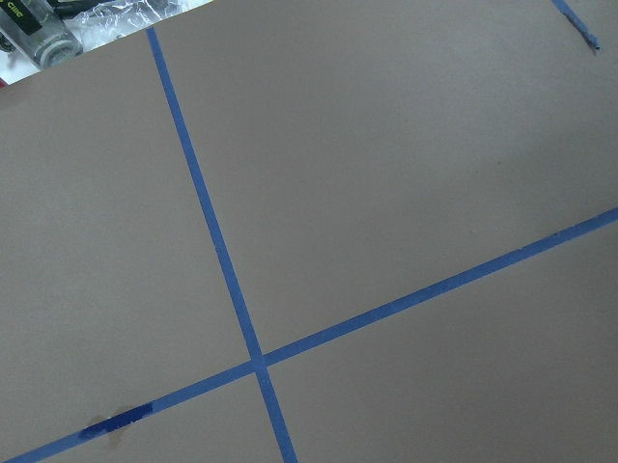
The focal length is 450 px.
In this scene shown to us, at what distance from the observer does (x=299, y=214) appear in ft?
1.34

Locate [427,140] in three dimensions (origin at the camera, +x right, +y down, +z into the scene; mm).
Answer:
(109, -87, 416)

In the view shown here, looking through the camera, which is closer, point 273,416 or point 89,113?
point 273,416

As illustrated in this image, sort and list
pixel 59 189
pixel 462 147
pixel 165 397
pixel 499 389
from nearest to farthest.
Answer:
pixel 499 389, pixel 165 397, pixel 462 147, pixel 59 189

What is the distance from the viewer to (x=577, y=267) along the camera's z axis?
1.179 feet

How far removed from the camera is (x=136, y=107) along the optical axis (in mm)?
474

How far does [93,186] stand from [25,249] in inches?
3.41

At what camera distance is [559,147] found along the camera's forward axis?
1.301ft

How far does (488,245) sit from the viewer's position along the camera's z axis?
1.231 feet

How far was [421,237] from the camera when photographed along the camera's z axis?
38.5 cm

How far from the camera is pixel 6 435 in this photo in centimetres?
37.2

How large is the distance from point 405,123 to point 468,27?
130mm

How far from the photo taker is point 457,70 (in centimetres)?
43.8

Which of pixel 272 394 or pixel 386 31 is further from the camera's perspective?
pixel 386 31

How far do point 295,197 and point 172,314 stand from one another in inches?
5.95

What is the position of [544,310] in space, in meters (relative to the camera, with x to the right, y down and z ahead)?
(0.184, 0.060, 0.352)

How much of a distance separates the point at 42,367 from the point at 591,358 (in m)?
0.45

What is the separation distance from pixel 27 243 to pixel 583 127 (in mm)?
530

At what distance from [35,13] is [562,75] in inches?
23.32

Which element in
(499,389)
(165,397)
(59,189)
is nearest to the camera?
(499,389)

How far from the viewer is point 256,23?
49.2 cm

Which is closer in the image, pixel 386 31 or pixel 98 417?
pixel 98 417

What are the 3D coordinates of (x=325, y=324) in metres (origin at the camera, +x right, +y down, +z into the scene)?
(0.014, 0.075, 0.370)
